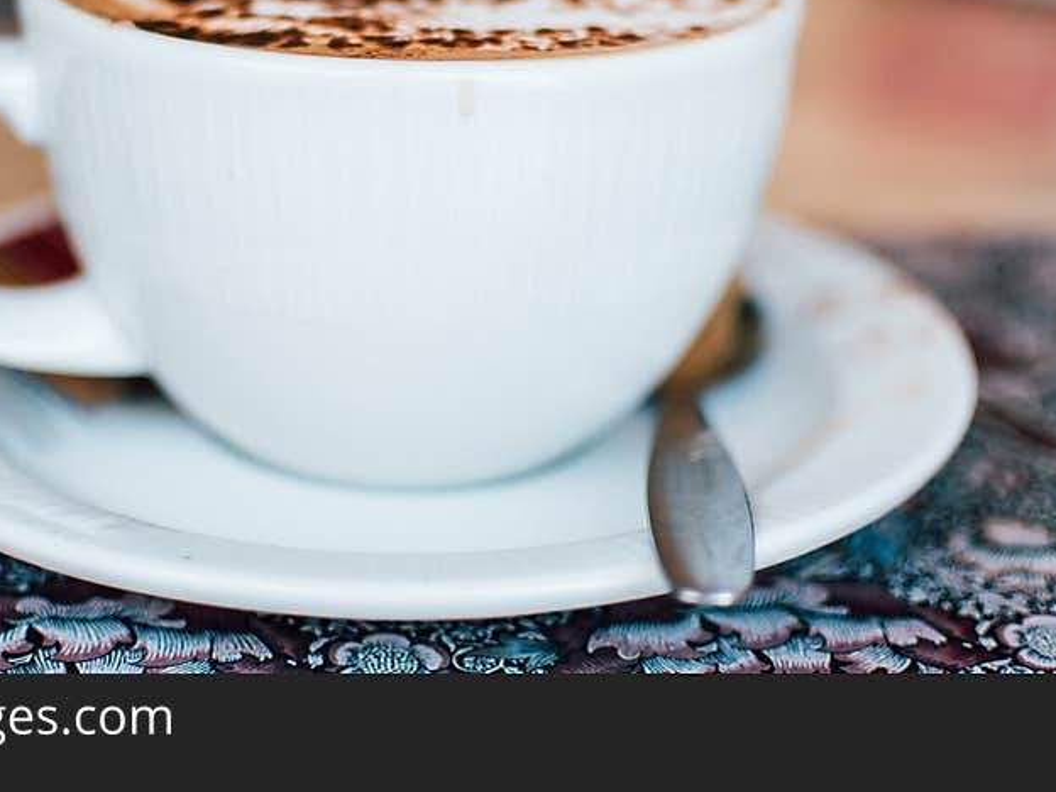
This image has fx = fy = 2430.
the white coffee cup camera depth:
301mm.
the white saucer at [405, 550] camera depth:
315mm.
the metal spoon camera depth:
312mm.
